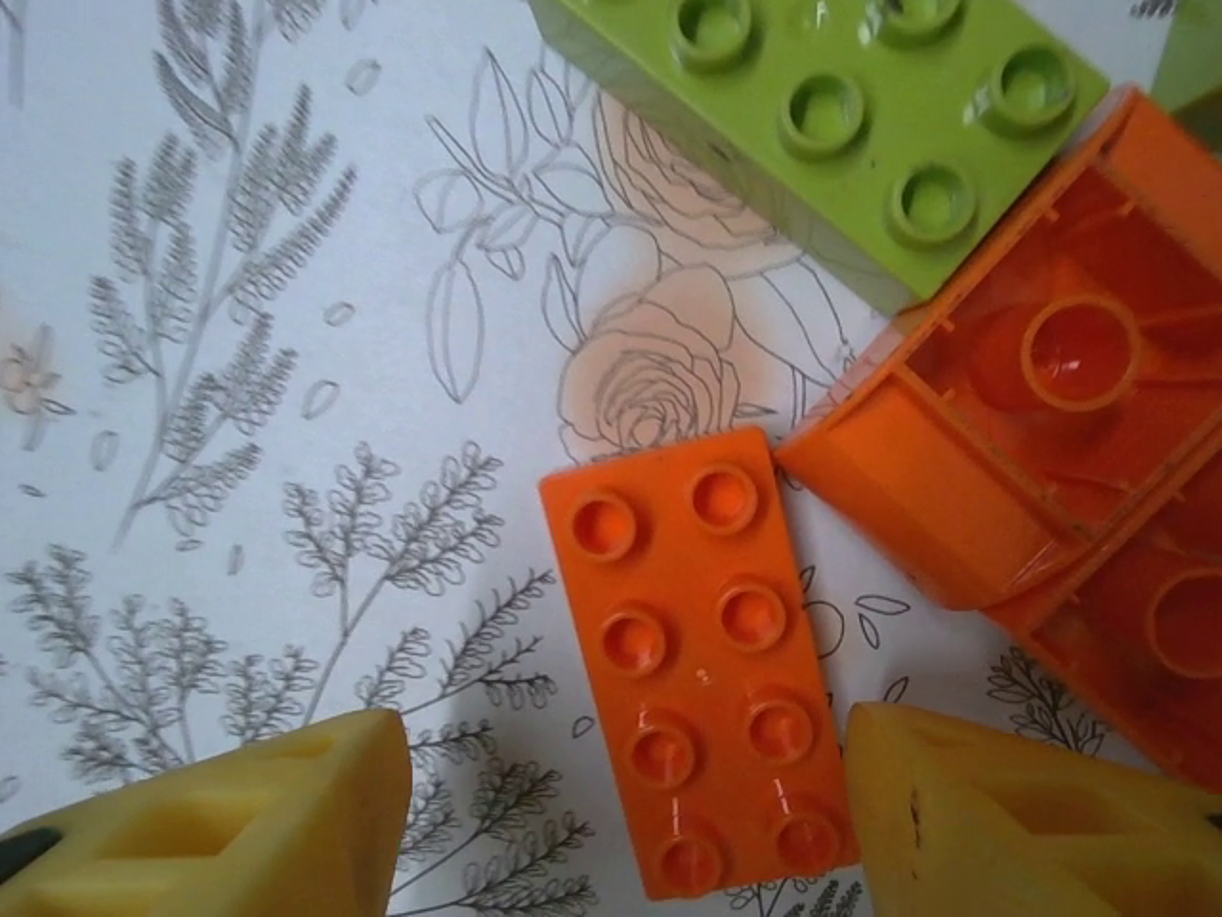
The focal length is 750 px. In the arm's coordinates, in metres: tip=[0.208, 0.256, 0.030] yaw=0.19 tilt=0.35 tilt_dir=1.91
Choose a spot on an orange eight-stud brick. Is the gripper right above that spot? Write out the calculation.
Orange eight-stud brick: at (697, 660)
Going straight down, the gripper lands at: (628, 708)
Offset right in the image: about 0.011 m
Offset up in the image: about 0.007 m
Image right, in the arm's axes = (cos(yaw), sin(yaw)) = (cos(0.19), sin(0.19)) = (0.982, 0.189)
Image up, in the arm's axes = (-sin(yaw), cos(yaw)) = (-0.189, 0.982)
Move = offset right * image right + offset up * image up = 0.011 * (0.982, 0.189) + 0.007 * (-0.189, 0.982) = (0.009, 0.009) m
Goal = tip + move = (0.208, 0.256) + (0.009, 0.009) = (0.217, 0.265) m
Distance to move = sqrt(0.009^2 + 0.009^2) = 0.013 m
Lined up (within 0.02 m)? 0.013 < 0.02, so yes
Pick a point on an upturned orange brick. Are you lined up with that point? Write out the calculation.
Upturned orange brick: at (1041, 449)
Going straight down, the gripper lands at: (628, 708)
Offset right in the image: about 0.050 m
Offset up in the image: about 0.036 m
Image right, in the arm's axes = (cos(yaw), sin(yaw)) = (cos(0.19), sin(0.19)) = (0.982, 0.189)
Image up, in the arm's axes = (-sin(yaw), cos(yaw)) = (-0.189, 0.982)
Move = offset right * image right + offset up * image up = 0.050 * (0.982, 0.189) + 0.036 * (-0.189, 0.982) = (0.042, 0.045) m
Goal = tip + move = (0.208, 0.256) + (0.042, 0.045) = (0.250, 0.301) m
Distance to move = sqrt(0.042^2 + 0.045^2) = 0.062 m
Lined up (within 0.02 m)? 0.062 >= 0.02, so no
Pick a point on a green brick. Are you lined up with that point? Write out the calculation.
Green brick: at (841, 115)
Going straight down, the gripper lands at: (628, 708)
Offset right in the image: about 0.027 m
Offset up in the image: about 0.075 m
Image right, in the arm's axes = (cos(yaw), sin(yaw)) = (cos(0.19), sin(0.19)) = (0.982, 0.189)
Image up, in the arm's axes = (-sin(yaw), cos(yaw)) = (-0.189, 0.982)
Move = offset right * image right + offset up * image up = 0.027 * (0.982, 0.189) + 0.075 * (-0.189, 0.982) = (0.012, 0.079) m
Goal = tip + move = (0.208, 0.256) + (0.012, 0.079) = (0.220, 0.335) m
Distance to move = sqrt(0.012^2 + 0.079^2) = 0.080 m
Lined up (within 0.02 m)? 0.080 >= 0.02, so no
